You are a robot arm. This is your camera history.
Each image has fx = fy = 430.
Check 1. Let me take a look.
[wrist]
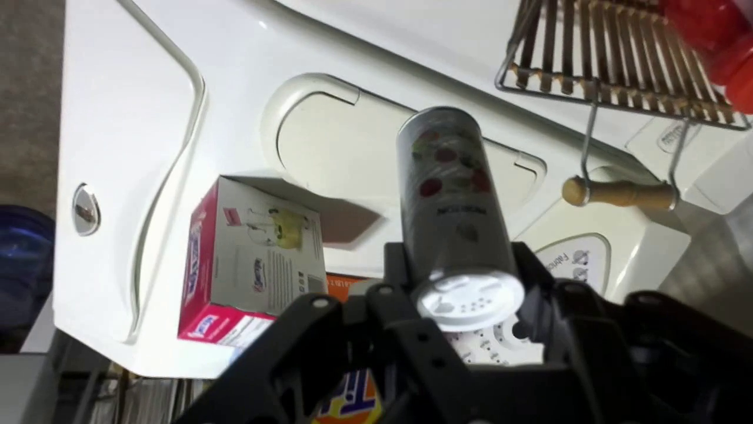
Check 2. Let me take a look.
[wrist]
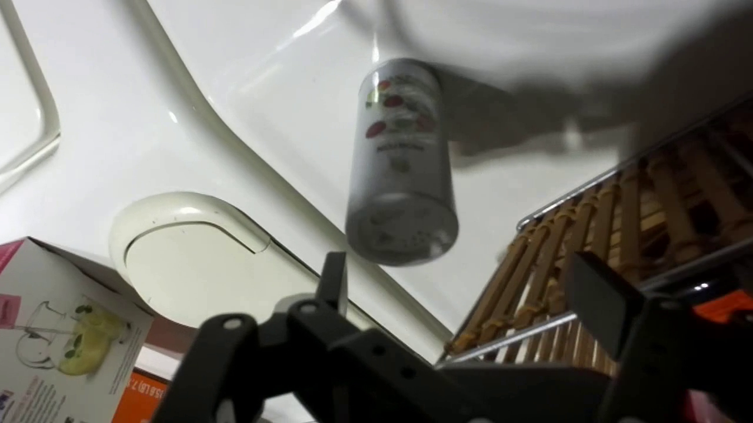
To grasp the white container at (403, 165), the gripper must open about 3.8 centimetres.
